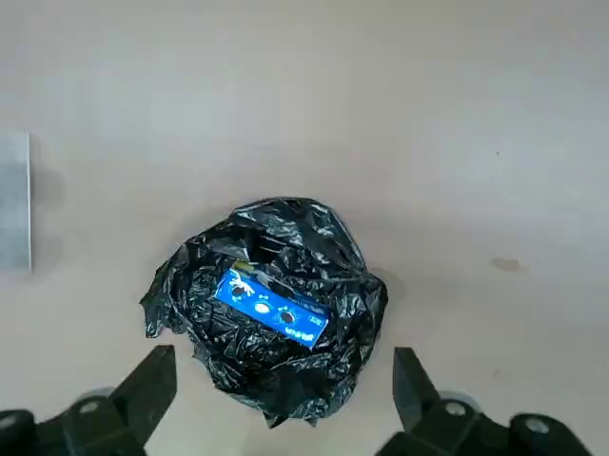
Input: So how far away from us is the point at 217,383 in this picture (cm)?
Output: 60.1cm
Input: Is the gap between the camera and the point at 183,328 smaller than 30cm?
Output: no
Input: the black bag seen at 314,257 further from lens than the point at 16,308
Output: no
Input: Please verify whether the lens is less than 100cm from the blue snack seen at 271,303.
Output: yes
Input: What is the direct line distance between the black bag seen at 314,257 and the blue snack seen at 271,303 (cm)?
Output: 10.9cm
